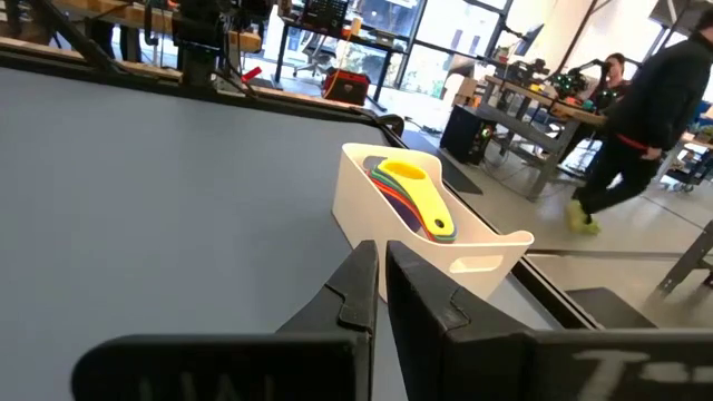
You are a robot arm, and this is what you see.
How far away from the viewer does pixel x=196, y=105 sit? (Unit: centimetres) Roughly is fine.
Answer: 52 centimeters
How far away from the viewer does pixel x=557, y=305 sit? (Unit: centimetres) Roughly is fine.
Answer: 37 centimeters
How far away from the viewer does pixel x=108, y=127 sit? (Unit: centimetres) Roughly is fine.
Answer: 39 centimeters
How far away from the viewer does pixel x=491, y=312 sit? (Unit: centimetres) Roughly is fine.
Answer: 7 centimeters
